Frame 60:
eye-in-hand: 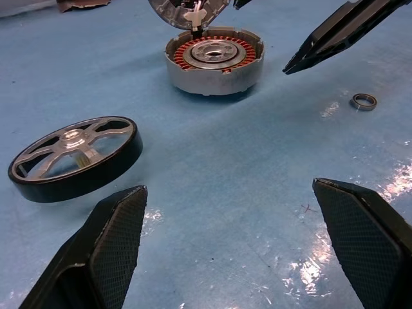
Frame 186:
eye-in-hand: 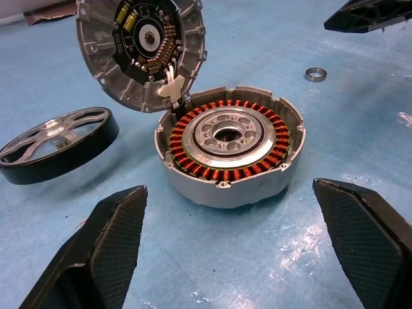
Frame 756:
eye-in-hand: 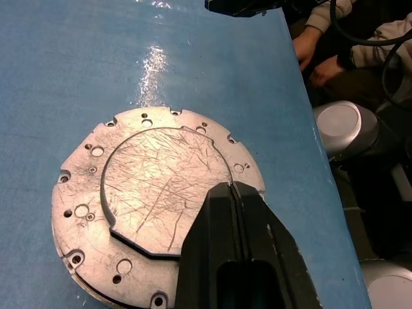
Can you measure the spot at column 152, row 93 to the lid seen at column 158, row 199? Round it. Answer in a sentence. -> Taking depth into account, the spot at column 152, row 93 and the lid seen at column 158, row 199 are 11 centimetres apart.
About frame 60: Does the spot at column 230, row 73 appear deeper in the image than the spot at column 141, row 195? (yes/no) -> Yes.
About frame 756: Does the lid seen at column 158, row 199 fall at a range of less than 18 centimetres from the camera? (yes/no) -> Yes.
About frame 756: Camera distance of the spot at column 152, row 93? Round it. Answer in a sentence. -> The camera is separated from the spot at column 152, row 93 by 19 centimetres.
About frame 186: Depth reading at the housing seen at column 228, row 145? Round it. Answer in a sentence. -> The housing seen at column 228, row 145 is at a depth of 16 centimetres.
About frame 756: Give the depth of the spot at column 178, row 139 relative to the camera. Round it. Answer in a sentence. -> The spot at column 178, row 139 sits 12 centimetres from the camera.
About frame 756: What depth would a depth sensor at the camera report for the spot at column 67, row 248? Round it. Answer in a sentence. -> Looking through the camera, the spot at column 67, row 248 is about 9 centimetres away.
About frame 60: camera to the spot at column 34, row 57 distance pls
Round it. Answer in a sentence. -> The camera depth at the spot at column 34, row 57 is 31 centimetres.
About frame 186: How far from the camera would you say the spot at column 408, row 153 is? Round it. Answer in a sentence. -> The spot at column 408, row 153 has a depth from the camera of 19 centimetres.
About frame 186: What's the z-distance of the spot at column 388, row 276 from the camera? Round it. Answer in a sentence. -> The spot at column 388, row 276 lies at roughly 6 centimetres from the camera.
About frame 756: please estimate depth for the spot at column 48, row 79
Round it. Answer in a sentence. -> The spot at column 48, row 79 is at a depth of 17 centimetres.
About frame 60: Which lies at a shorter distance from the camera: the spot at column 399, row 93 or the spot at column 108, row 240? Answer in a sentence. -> Measured from the camera, the closer of the spot at column 399, row 93 and the spot at column 108, row 240 is the spot at column 108, row 240.
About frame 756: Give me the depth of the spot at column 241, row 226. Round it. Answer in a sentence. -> Along the camera's viewing axis, the spot at column 241, row 226 is 7 centimetres out.
